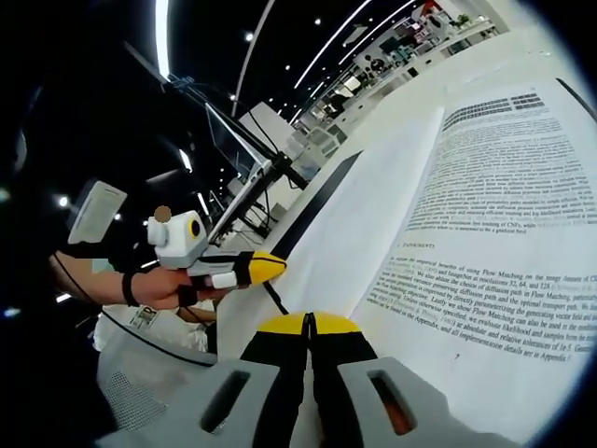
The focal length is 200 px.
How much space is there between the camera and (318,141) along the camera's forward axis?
316.4cm

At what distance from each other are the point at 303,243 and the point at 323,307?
0.140 m

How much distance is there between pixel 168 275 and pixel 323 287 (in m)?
0.213

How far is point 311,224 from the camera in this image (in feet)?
0.984

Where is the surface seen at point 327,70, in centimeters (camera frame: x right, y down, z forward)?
(62.4, -454.1, 432.2)

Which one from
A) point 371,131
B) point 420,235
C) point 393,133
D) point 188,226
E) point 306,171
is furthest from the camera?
point 306,171

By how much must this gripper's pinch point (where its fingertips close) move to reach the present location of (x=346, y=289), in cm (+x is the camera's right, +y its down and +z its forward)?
(2.4, -1.9, 0.5)

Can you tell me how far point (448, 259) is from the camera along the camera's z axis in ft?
0.261

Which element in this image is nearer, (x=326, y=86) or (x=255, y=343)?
(x=255, y=343)

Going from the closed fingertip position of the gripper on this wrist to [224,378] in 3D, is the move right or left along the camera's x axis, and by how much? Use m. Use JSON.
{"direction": "left", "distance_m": 0.031}

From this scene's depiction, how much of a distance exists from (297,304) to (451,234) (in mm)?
136

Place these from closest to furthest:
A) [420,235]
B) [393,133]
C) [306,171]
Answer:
[420,235]
[393,133]
[306,171]

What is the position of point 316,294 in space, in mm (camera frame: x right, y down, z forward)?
(9, 54, 155)

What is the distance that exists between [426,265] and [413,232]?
3.0cm

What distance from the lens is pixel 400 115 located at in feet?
1.164

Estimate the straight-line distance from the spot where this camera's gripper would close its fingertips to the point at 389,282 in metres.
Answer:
0.058

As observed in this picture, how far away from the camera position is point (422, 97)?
12.85 inches

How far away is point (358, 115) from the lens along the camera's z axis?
7.365 feet

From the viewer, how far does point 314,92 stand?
4.622 metres

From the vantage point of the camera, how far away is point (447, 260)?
0.261 feet

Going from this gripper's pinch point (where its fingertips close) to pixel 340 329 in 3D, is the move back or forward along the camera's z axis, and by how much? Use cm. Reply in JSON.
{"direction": "back", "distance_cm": 3.8}

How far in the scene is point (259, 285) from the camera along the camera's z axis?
306 millimetres

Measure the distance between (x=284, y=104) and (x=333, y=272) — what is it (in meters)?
5.750

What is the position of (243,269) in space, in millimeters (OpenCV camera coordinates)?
(-80, 53, 242)

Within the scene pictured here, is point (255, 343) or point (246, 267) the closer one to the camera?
point (255, 343)

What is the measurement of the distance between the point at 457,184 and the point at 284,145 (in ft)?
15.070
